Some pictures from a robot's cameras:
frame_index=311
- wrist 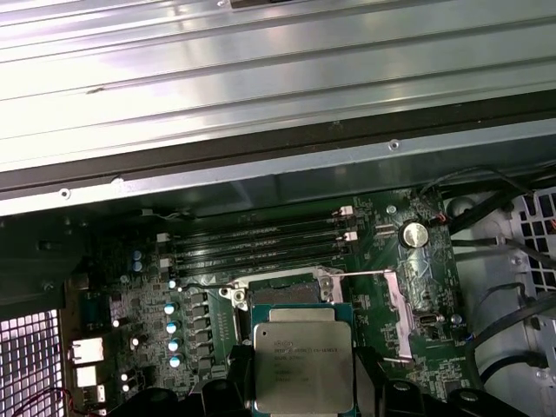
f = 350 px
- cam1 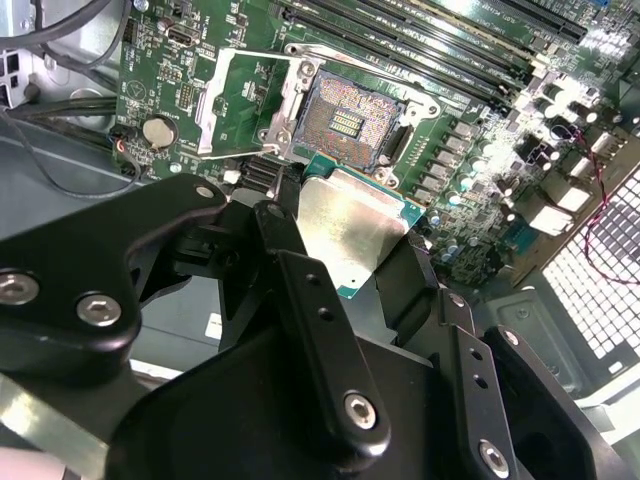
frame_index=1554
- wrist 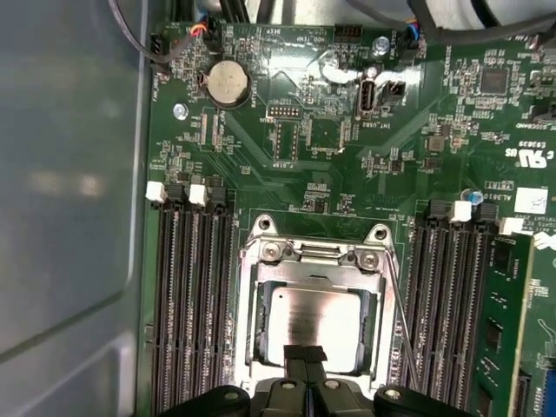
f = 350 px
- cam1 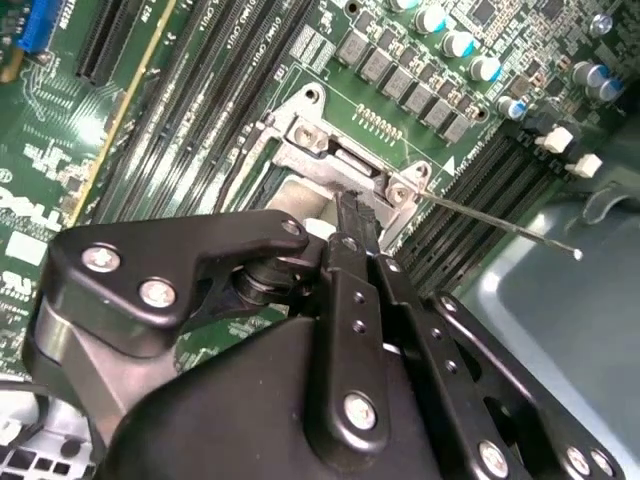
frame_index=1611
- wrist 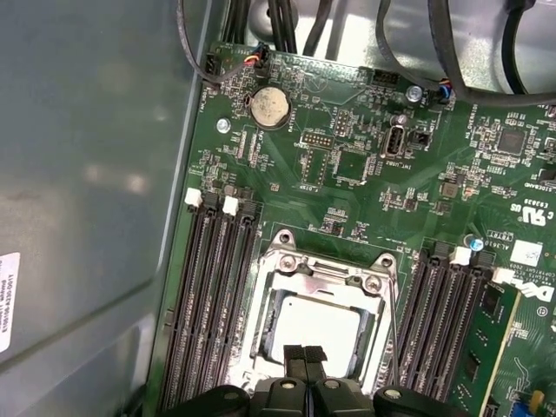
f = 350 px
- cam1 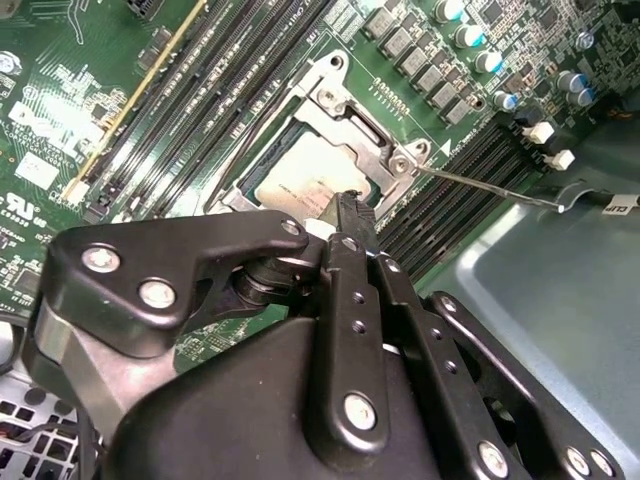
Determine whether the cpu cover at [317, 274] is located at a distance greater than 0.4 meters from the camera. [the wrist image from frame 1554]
No
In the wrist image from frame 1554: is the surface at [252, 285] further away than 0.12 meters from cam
Yes
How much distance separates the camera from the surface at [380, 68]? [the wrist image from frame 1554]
0.160 meters
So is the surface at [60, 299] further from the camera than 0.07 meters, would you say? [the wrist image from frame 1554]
Yes
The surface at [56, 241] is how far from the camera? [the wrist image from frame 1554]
0.121 meters
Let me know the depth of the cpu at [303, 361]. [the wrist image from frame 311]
0.148 meters
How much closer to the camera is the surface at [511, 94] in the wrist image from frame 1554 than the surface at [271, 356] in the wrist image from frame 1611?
0.035 meters
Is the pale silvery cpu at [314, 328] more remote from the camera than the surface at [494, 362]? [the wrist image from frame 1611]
Yes
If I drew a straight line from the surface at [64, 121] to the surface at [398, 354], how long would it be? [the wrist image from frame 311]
0.367 meters
